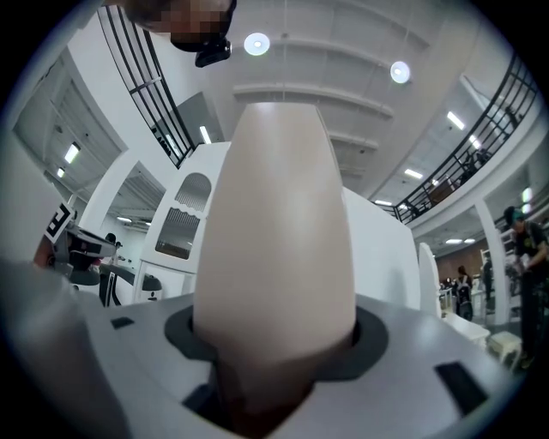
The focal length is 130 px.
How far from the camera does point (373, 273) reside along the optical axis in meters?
1.24

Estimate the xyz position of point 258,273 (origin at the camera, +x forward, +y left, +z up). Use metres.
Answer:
(0.061, 0.008, -0.026)

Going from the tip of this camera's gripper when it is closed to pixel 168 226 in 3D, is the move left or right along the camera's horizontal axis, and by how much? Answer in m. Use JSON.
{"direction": "left", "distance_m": 0.541}

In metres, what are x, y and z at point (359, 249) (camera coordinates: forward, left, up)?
(1.364, -1.009, -0.351)

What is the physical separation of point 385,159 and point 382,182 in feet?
3.79

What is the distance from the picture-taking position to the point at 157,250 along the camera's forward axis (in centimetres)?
49.3

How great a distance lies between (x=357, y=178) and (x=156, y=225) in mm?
6898

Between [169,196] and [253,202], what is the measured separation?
2.498 feet

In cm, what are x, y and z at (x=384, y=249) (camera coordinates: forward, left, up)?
(139.4, -145.2, -39.1)

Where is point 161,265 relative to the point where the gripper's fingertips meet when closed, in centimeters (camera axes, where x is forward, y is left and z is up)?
(38.4, 54.3, -16.5)

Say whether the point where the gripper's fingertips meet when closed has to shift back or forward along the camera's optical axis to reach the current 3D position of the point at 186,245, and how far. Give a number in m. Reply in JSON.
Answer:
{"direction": "forward", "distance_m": 0.501}

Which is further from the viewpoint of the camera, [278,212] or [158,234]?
[158,234]

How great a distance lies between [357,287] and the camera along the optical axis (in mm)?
1153

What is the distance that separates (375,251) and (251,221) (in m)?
1.86

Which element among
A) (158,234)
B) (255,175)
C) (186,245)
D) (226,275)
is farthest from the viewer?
(186,245)

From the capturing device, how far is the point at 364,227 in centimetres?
152.5

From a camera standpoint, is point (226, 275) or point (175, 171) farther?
point (175, 171)

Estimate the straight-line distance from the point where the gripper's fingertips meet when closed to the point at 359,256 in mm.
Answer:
1611

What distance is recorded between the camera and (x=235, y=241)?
6.8 cm

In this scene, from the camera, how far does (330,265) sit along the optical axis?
0.06 metres

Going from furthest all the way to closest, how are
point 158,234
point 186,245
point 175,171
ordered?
point 175,171
point 186,245
point 158,234

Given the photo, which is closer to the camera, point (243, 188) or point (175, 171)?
point (243, 188)

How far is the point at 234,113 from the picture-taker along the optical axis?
341.7 cm

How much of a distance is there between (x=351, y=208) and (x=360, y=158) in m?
4.61

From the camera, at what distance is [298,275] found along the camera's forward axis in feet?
0.20

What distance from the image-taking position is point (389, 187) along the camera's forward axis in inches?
193.04

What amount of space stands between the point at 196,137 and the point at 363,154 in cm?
632.9
